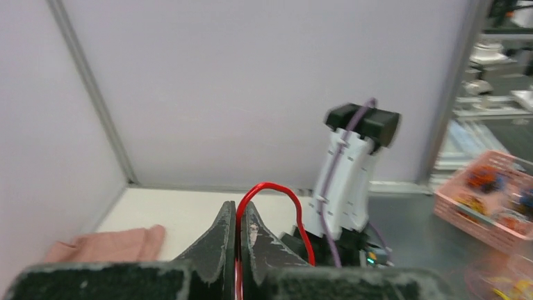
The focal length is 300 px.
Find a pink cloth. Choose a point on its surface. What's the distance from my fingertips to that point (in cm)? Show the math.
Where the fingertips would meet: at (239, 205), depth ≈ 14.9 cm
Pink cloth: at (133, 245), depth ≈ 85.9 cm
Ahead = object depth − fingertip depth = 85.9 − 14.9 = 71.0 cm
Right of the fingertips ≈ -31.4 cm
Down from the fingertips ≈ 20.3 cm
Total distance = √(ahead² + right² + down²) = √(71.0² + (-31.4)² + 20.3²) = 80.2 cm
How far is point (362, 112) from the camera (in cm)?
47.9
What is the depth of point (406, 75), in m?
0.758
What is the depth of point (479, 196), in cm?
82.6
